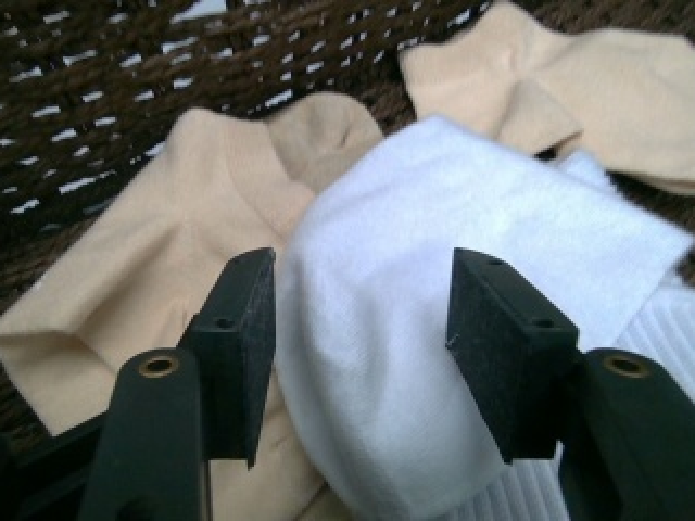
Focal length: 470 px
Question: Can you tell if the spot at column 98, row 31 is closer to the camera than the spot at column 120, row 153?
(A) Yes (B) No
Answer: A

Question: Depth to the beige sock located at column 148, row 283, please.
(A) 12.7 cm (B) 25.0 cm
Answer: A

Question: Checking: how far is the spot at column 389, row 53 from the beige sock located at column 148, row 283?
(A) 13.8 cm (B) 6.2 cm (C) 9.2 cm (D) 4.2 cm
Answer: A

Question: In this picture, how far from the camera is the spot at column 11, row 328?
(A) 10.9 cm (B) 1.3 cm (C) 5.4 cm (D) 2.7 cm
Answer: A

Question: which one closer to camera, the spot at column 276, row 200 or the spot at column 457, row 83?
(A) the spot at column 457, row 83 (B) the spot at column 276, row 200
Answer: B

Question: what depth is the spot at column 389, row 53 at
(A) 19.8 cm (B) 69.0 cm (C) 128.5 cm (D) 37.0 cm
Answer: A

